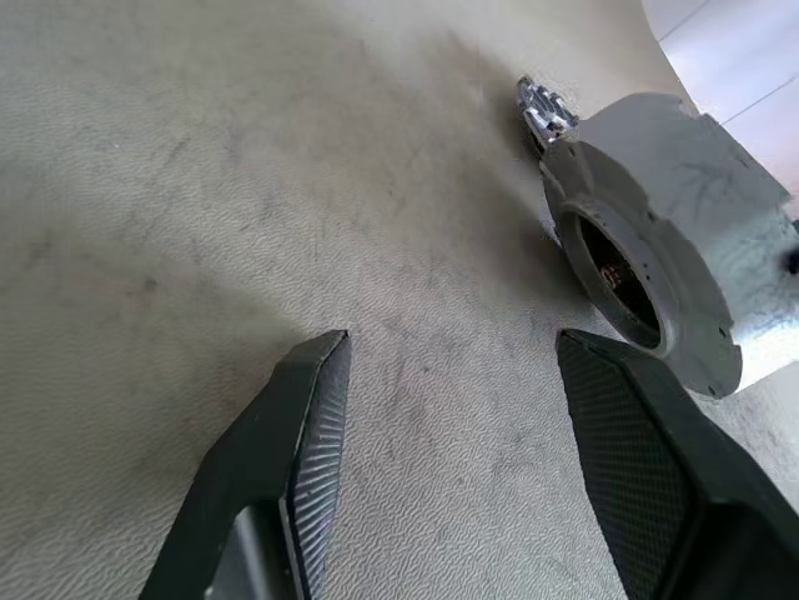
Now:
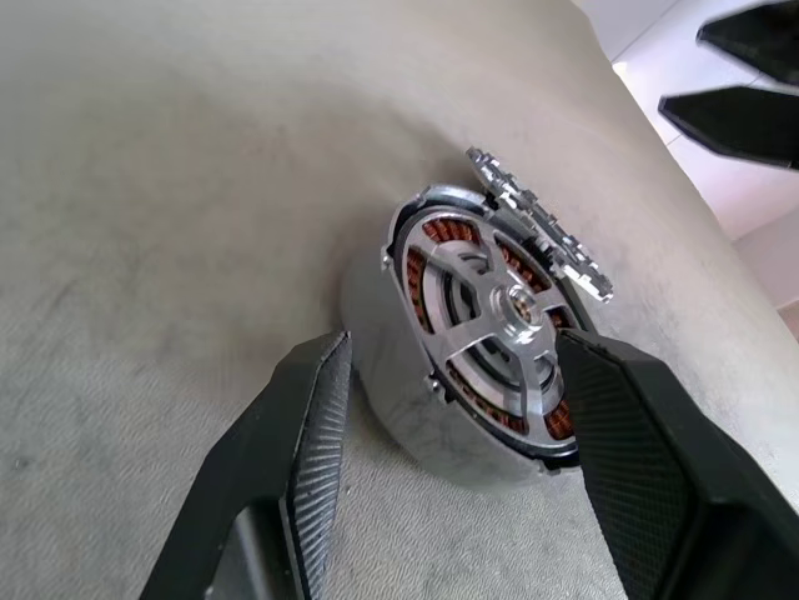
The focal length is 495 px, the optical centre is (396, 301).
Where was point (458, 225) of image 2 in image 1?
moved
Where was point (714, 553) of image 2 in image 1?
on the gripper
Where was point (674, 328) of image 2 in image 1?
hidden
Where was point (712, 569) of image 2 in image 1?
on the gripper
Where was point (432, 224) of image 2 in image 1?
moved
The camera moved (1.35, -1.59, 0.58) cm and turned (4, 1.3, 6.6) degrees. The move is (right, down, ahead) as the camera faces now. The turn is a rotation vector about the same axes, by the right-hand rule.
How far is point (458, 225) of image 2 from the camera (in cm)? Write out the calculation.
Same point in image 1: it moved, so can't triangulate
Estimated depth ≈ 14.8 cm
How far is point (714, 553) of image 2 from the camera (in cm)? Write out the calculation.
Same point in image 1: it moves with the camera, so can't triangulate
Estimated depth ≈ 5.7 cm
